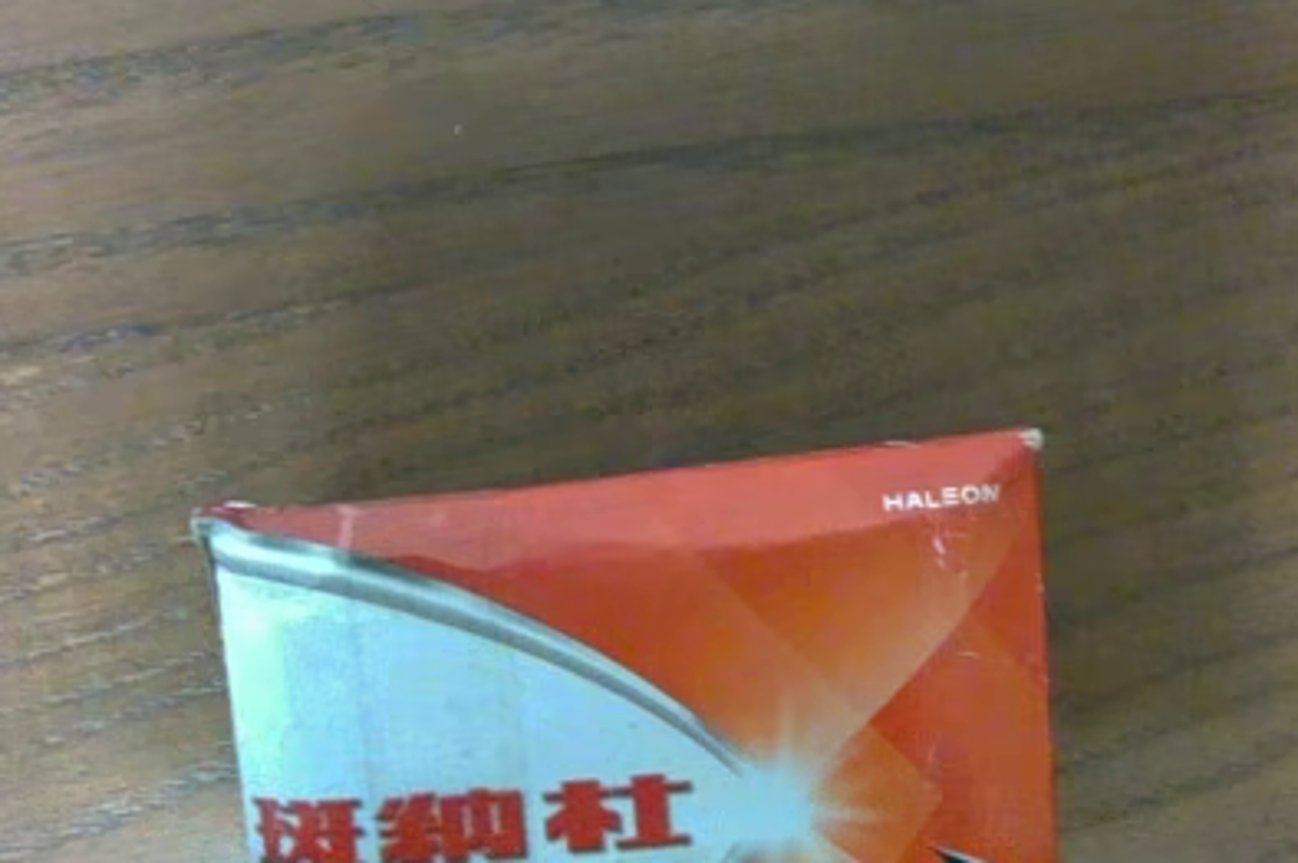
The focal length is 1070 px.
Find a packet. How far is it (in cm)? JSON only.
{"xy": [644, 703], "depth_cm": 8.2}
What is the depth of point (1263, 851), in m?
0.121
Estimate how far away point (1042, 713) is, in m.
0.082
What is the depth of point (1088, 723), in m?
0.120
